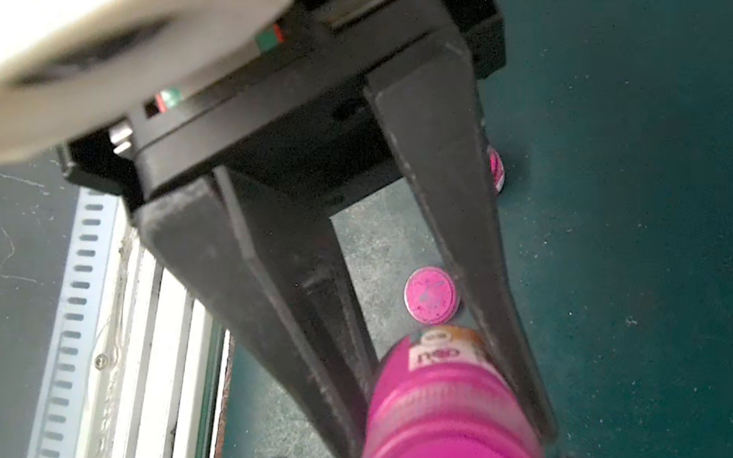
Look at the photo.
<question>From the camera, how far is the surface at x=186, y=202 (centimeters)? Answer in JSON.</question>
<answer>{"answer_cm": 11.4}</answer>
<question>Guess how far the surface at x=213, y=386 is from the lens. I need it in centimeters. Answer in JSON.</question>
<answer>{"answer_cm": 37.2}</answer>
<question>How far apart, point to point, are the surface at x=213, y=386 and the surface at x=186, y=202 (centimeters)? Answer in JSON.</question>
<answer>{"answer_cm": 28.5}</answer>
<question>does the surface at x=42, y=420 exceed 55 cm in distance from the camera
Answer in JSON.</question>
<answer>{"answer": false}</answer>
